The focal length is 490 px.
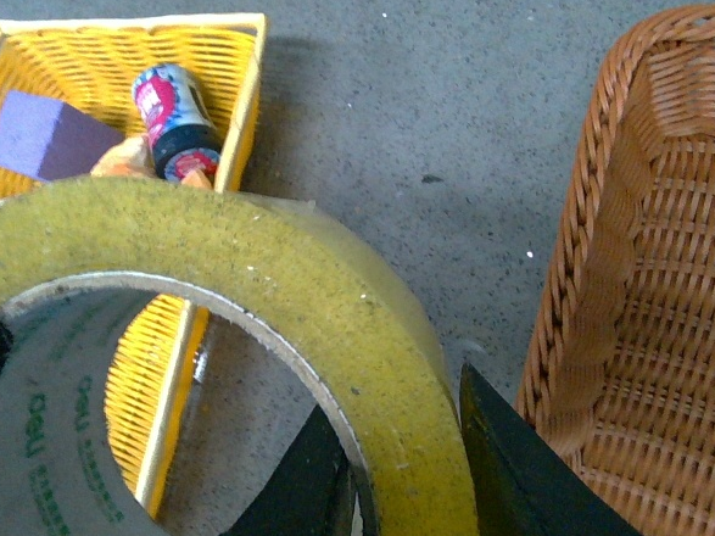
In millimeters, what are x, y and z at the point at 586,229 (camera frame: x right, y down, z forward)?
(99, -17, 210)

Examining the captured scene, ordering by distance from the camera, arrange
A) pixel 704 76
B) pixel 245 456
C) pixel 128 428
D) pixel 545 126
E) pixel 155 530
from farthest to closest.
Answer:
pixel 128 428, pixel 245 456, pixel 545 126, pixel 704 76, pixel 155 530

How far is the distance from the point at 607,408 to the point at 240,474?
22.6cm

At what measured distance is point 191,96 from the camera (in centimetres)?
34.1

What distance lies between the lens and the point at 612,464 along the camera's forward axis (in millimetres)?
236

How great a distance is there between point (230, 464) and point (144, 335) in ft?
0.377

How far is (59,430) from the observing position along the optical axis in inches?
4.28

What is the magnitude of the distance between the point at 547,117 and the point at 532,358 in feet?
0.523

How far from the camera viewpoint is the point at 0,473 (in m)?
0.095

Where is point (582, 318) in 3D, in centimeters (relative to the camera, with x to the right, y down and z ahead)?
(10.3, 2.3, 22.1)

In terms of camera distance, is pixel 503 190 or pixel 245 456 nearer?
pixel 503 190

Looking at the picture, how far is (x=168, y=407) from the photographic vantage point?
29.5 centimetres

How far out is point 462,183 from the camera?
0.304 m

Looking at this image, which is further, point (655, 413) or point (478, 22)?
point (478, 22)

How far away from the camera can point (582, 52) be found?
29.1cm

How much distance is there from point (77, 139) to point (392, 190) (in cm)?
24.0

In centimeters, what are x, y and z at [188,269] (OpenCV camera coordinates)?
(-2.5, 0.0, 7.2)

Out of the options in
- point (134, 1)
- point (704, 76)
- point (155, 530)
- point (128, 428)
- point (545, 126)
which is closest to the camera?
point (155, 530)

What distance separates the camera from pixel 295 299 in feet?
0.233

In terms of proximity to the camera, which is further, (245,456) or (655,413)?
(245,456)

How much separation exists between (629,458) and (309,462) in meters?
0.224

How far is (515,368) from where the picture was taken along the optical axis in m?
0.270
